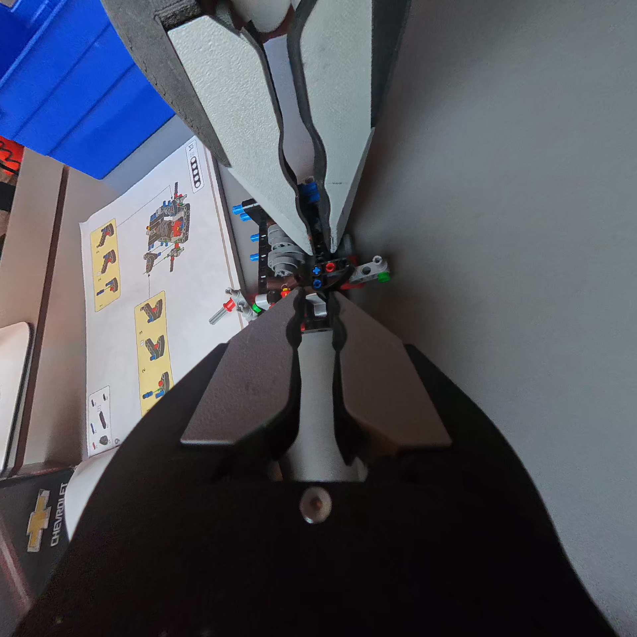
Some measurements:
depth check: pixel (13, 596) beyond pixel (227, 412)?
Yes.
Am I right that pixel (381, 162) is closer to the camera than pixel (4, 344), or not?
Yes.
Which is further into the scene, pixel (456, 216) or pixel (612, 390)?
Pixel (456, 216).
